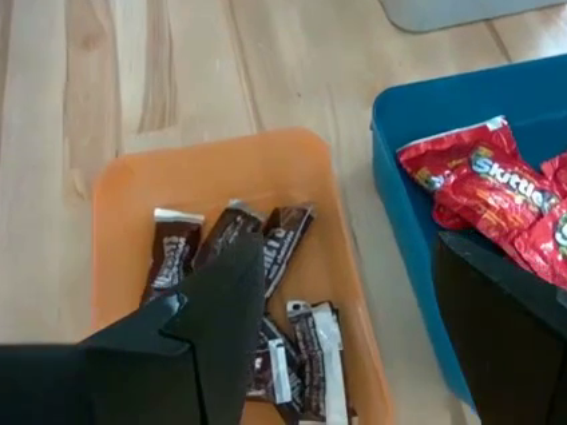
(1) Suppose the planner flips the frame vertically. Which side, right or left, holds the blue bin at (566, 95)?
Options: right | left
Solution: right
(2) Would you be wrong to say the blue bin at (566, 95) is in neither the centre nor the right of the picture?
Options: no | yes
Solution: yes
